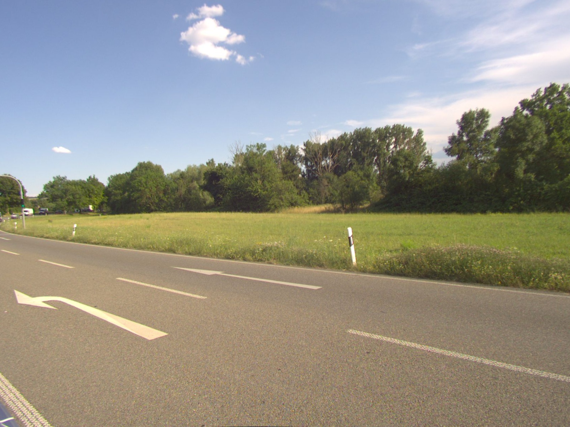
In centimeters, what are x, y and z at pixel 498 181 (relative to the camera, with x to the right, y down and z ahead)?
(2146, -317, 3757)

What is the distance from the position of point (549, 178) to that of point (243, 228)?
29795 mm

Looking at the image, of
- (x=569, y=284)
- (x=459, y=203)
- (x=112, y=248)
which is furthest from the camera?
(x=459, y=203)

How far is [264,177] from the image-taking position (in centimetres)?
6928

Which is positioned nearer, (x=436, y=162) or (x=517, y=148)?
(x=517, y=148)

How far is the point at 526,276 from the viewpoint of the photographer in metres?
7.09

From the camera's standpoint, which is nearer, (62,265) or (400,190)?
(62,265)

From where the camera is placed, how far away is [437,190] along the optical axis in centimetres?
4218

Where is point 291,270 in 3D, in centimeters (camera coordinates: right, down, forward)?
(16, 141, 902)

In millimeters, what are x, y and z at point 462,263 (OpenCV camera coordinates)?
(3682, 1008, 7707)

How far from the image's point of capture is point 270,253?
427 inches

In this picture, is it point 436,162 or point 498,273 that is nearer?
point 498,273

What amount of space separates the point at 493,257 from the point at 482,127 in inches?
1617

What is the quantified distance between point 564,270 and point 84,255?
14743 mm

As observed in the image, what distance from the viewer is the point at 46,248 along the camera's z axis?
16929 mm

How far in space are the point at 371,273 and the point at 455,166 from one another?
34.6m

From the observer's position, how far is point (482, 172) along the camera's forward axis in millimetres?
37711

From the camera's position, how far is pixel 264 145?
66.9 m

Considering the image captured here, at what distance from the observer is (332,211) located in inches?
2035

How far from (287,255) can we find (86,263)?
6.43 metres

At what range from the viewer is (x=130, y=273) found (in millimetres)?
8820

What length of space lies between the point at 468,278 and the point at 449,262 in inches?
21.0

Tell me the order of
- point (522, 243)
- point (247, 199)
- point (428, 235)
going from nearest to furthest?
point (522, 243) → point (428, 235) → point (247, 199)
